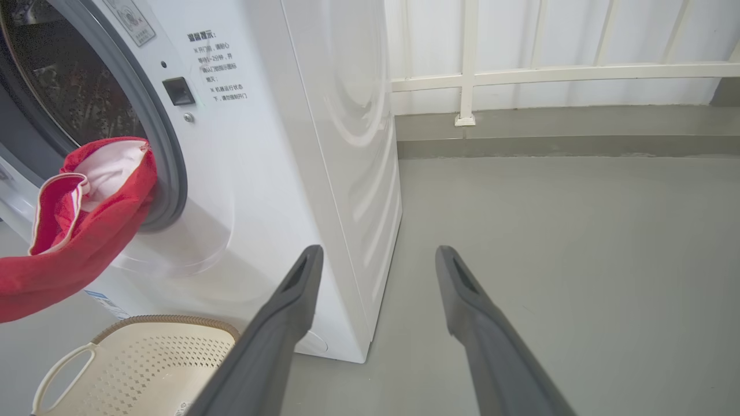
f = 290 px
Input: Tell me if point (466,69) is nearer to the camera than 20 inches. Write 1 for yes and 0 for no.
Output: 0
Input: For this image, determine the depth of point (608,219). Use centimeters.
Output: 64.3 centimeters.
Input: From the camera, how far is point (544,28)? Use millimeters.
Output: 843 millimeters.
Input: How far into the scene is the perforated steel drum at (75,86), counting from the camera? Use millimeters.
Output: 421 millimeters.
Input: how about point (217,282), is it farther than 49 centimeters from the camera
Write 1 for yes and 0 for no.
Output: 0
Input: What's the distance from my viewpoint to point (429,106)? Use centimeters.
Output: 106.5 centimeters.
